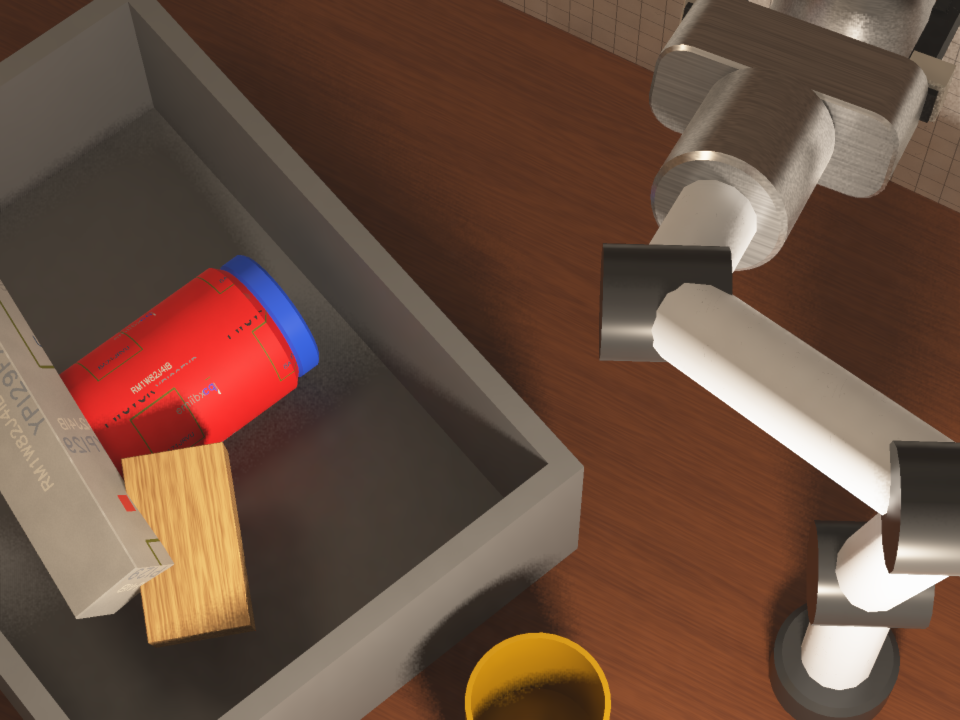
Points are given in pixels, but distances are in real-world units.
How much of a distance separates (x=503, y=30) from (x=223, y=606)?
444mm

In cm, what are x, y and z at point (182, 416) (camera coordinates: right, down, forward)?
(-16.3, 3.1, 134.5)

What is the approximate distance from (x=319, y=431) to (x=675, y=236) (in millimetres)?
380

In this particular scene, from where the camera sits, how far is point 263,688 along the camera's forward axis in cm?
123.1

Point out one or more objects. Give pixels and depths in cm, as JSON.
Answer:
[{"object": "jar", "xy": [194, 364], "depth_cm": 134.7}]

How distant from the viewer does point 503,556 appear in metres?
1.30

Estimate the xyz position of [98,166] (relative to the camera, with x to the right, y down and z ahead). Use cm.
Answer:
(-23.3, -11.8, 149.4)

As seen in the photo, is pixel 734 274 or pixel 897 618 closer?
pixel 897 618

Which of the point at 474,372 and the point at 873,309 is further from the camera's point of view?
the point at 873,309

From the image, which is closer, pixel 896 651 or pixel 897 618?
pixel 897 618

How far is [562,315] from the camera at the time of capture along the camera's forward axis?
145.2cm

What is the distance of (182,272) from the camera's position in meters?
1.46

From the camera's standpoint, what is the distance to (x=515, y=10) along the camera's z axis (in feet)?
5.06

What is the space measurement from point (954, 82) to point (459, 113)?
1.034 ft

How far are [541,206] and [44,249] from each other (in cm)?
30.0

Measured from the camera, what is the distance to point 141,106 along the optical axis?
1.50m

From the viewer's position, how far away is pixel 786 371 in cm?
101.1

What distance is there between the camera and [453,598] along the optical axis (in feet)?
4.26
